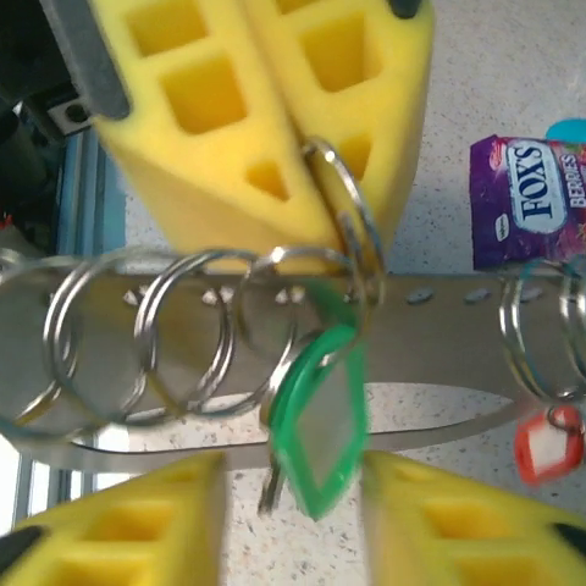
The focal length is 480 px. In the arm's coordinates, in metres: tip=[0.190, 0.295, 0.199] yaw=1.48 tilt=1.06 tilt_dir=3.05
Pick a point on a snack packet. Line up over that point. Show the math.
Snack packet: at (552, 200)
Spot straight below the gripper: (292, 568)
Error right in the image ~ 0.191 m
Error up in the image ~ 0.229 m
Image right, in the arm's axes = (cos(yaw), sin(yaw)) = (cos(1.48), sin(1.48)) = (0.091, 0.996)
Image up, in the arm's axes = (-sin(yaw), cos(yaw)) = (-0.996, 0.091)
Move = error right * image right + error up * image up = 0.191 * (0.091, 0.996) + 0.229 * (-0.996, 0.091) = (-0.211, 0.211) m
New position = tip + move = (0.190, 0.295) + (-0.211, 0.211) = (-0.021, 0.506) m
Length of the move = sqrt((-0.211)**2 + 0.211**2) = 0.298 m
Lined up before moving (within 0.02 m)? 0.298 >= 0.02, so no
